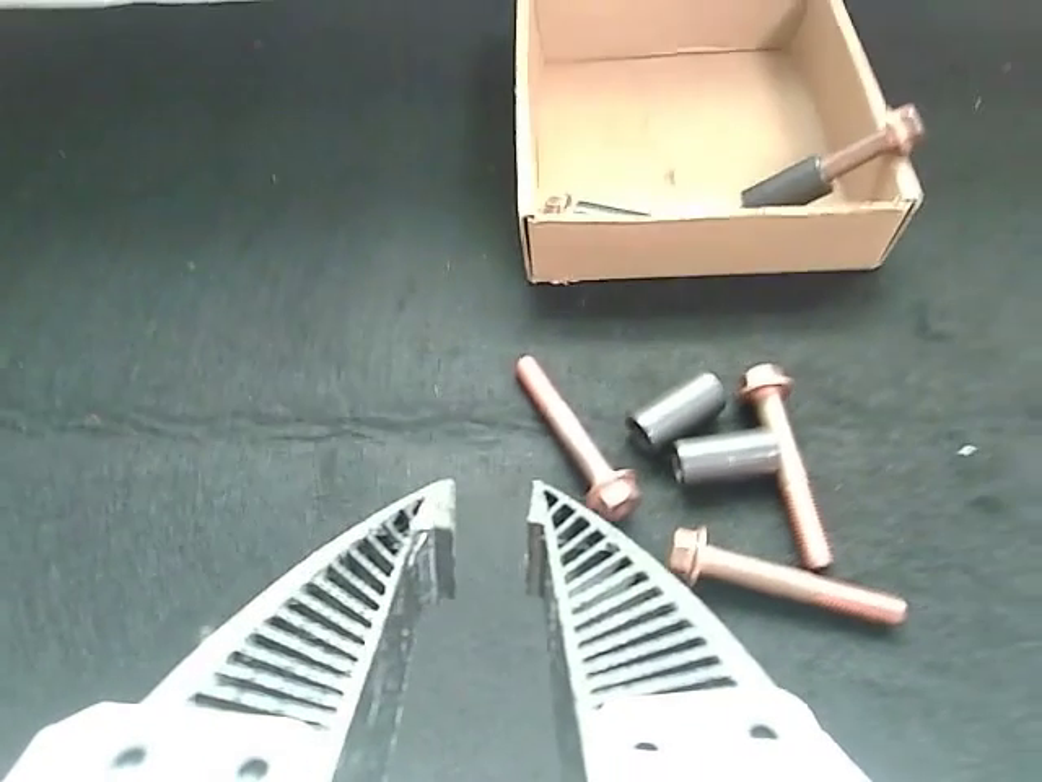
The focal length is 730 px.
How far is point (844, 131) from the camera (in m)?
0.318
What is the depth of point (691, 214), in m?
0.273
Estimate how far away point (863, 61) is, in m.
0.310
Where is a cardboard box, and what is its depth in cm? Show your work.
Location: (717, 243)
Endpoints: (514, 143), (921, 134)
Apparent size = √((921 - 514)² + (143 - 134)²) = 407 px
Actual size ≈ 15.0 cm
Depth = focal length · actual size / apparent size = 730 · 15.0 / 407 = 26.9 cm
